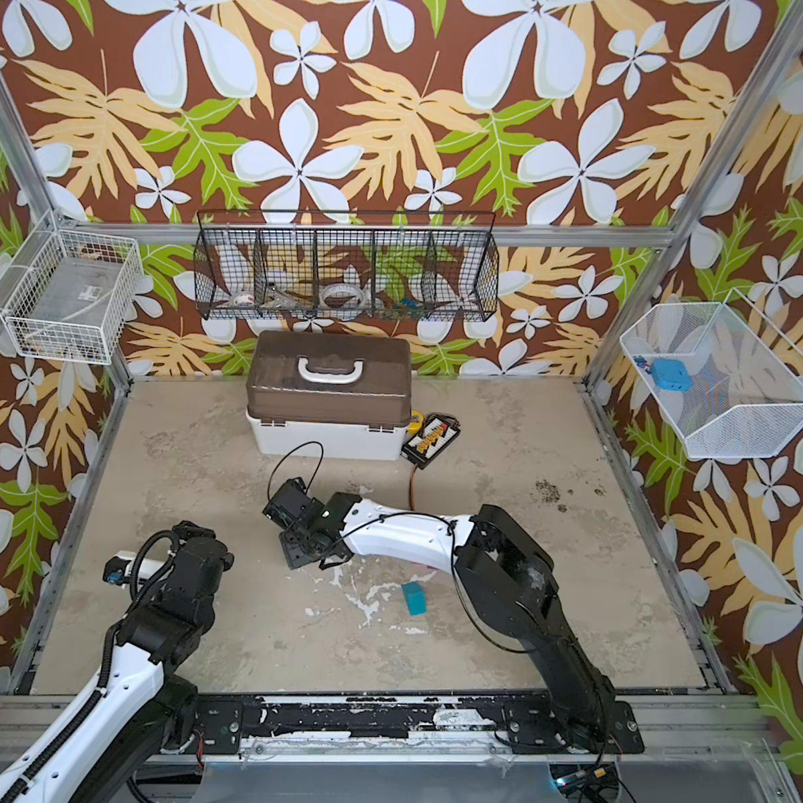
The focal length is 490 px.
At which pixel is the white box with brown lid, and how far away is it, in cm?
(308, 394), 90.8 cm
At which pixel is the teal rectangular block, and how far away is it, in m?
(415, 597), 0.878 m
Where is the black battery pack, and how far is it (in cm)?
(438, 431), 110.7 cm
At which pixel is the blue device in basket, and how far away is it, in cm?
(669, 374), 87.4 cm
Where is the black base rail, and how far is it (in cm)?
(473, 723), 76.6 cm
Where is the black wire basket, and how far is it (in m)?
(259, 263), 0.980 m
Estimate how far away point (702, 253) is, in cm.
91.0
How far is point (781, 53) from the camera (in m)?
0.722
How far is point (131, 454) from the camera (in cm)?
109.9
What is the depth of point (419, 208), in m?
0.922
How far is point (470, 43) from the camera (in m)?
0.725
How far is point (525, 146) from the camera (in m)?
0.840
